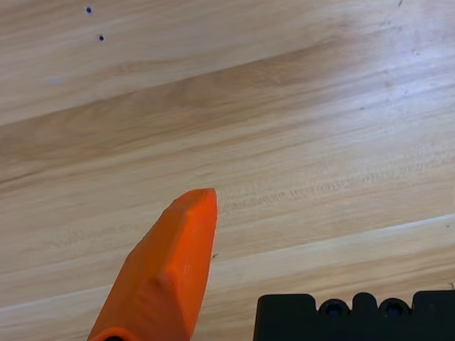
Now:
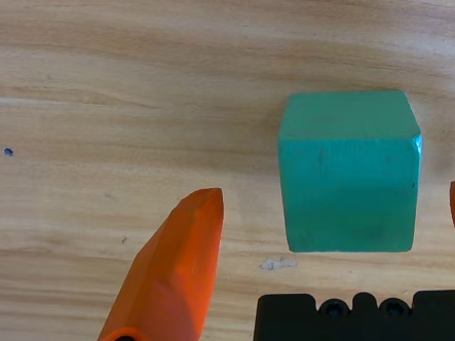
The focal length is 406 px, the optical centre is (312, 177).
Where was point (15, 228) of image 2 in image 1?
[314, 22]
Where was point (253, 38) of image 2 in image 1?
out of view
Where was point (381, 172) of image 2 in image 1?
out of view
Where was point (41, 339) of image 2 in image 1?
[326, 147]
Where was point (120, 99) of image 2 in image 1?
out of view
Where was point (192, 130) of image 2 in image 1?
out of view
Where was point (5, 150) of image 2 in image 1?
out of view
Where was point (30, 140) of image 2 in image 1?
out of view
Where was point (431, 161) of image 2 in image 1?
out of view
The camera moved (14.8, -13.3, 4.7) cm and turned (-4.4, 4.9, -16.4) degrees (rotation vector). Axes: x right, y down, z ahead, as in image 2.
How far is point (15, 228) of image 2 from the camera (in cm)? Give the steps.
In image 1: (314, 22)
Lens distortion: small
With the camera's turn undone = (314, 22) rotated by (4.4, -4.9, 16.4) degrees = (329, -12)
Shift in x = 329 - 15 = 314 px
Pixels from centre = 329 - 312 = 17 px
Depth = (focal length · move right - pixels from centre · move ahead) / shift = (406 · 14.8 - 17 · 4.7) / 314 = (6008.8 - 79.9) / 314 = 5928.9 / 314 = 18.9 cm
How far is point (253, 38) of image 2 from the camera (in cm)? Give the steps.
In image 1: out of view, so can't triangulate
Depth by eye ≈ 13.7 cm
